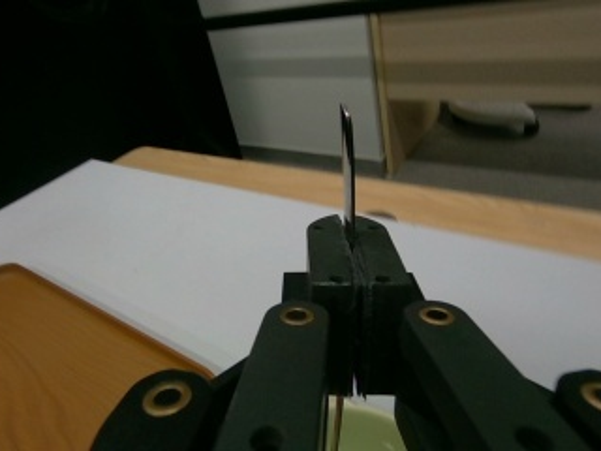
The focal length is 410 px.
From where this photo was taken, how far away is point <162, 203>?

0.54 m

please estimate depth for point <541, 314>

0.28 m

I want to know how far point <278, 185> is from the camera.

0.55 m

Looking at this photo, is point <427, 36> or point <254, 93> farther from where the picture was taken?

Point <254, 93>

how far away is point <254, 93> from point <427, 36>

0.78 m

Which is closest to the camera between point <322, 81> and point <586, 205>?

Point <586, 205>

